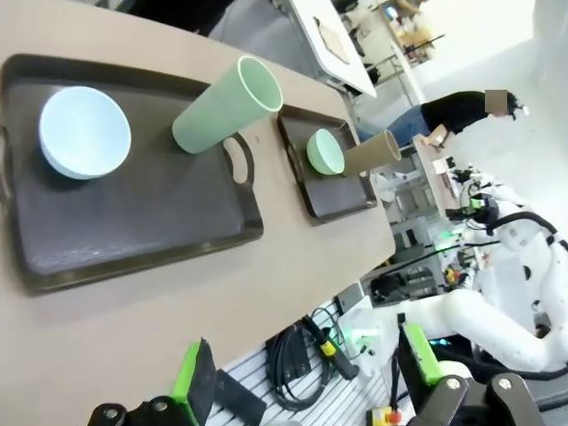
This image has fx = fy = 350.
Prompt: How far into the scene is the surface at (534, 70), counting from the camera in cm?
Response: 334.3 cm

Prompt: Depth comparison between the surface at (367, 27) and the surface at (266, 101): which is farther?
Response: the surface at (367, 27)

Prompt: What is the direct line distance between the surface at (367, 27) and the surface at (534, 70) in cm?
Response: 223.6 cm

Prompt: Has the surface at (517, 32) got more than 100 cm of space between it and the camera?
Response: yes

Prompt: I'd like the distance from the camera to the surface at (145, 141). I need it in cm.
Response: 50.3 cm

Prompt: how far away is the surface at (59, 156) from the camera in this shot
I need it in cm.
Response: 33.4 cm

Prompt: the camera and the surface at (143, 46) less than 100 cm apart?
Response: yes

